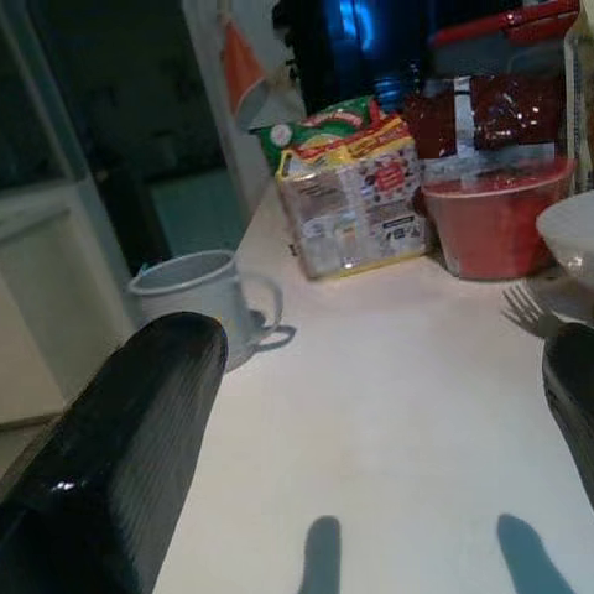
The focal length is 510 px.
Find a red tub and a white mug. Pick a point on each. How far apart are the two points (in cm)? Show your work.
Red tub: pixel (484, 215), depth ≈ 40.0 cm
White mug: pixel (201, 281), depth ≈ 35.2 cm
Offset in the image plane ≈ 21.8 cm
Depth offset = 40.0 - 35.2 = 4.8 cm
Straight-line distance = √(offset in the image plane² + depth offset²) = √(21.8² + 4.8²) = 22.3 cm
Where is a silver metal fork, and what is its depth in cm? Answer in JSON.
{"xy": [526, 312], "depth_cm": 36.7}
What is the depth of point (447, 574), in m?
0.19
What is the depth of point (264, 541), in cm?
22.4
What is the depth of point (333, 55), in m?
0.59
